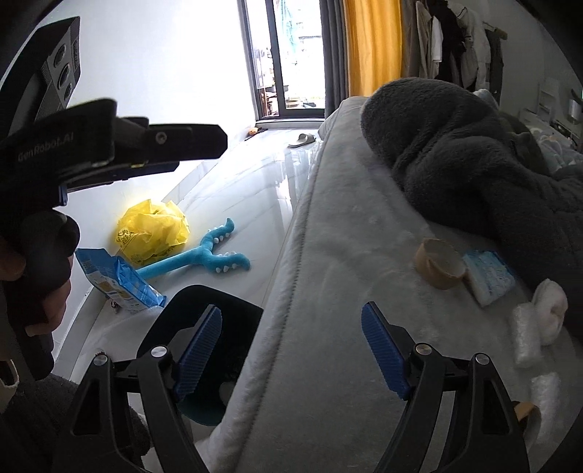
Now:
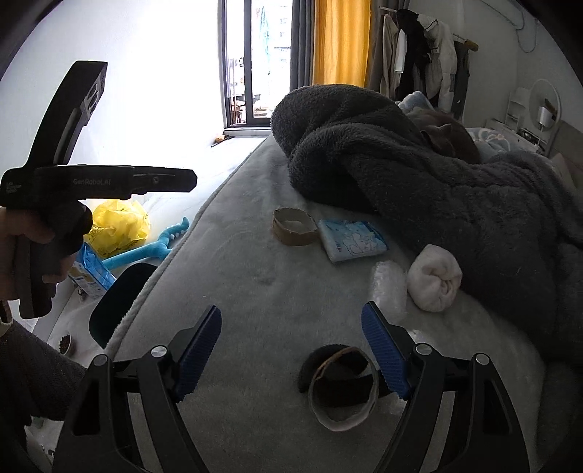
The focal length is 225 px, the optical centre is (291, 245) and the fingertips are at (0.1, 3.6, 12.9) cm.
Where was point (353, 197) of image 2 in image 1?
[472, 218]
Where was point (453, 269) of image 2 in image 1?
[565, 306]
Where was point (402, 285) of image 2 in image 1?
[538, 327]
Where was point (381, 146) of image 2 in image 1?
[518, 171]
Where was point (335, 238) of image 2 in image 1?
[483, 278]
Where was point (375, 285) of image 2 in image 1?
[521, 331]
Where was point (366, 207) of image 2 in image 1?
[486, 231]
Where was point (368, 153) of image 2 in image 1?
[507, 178]
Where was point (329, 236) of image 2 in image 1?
[479, 276]
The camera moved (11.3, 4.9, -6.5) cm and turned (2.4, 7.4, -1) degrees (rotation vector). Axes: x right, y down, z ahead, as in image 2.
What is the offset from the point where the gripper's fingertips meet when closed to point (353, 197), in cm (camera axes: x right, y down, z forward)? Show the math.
Same point in image 1: (472, 218)
Lens distortion: too large to triangulate
Depth ≈ 29.7 cm
Right of the camera ≈ 8.6 cm
Down from the camera ≈ -6.7 cm
From the fingertips = (right, down, depth) - fingertips = (8.6, -6.7, 29.7) - (0.1, 3.6, 12.9) = (8.5, -10.3, 16.8) cm
Would closing now pinch that exact spot? no
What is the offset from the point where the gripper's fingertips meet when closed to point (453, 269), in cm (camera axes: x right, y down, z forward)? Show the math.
Same point in image 1: (565, 306)
Lens distortion: too large to triangulate
Depth ≈ 18.0 cm
Right of the camera ≈ 16.2 cm
Down from the camera ≈ 2.4 cm
From the fingertips = (right, down, depth) - fingertips = (16.2, 2.4, 18.0) - (0.1, 3.6, 12.9) = (16.1, -1.2, 5.1) cm
Would closing now pinch that exact spot? no
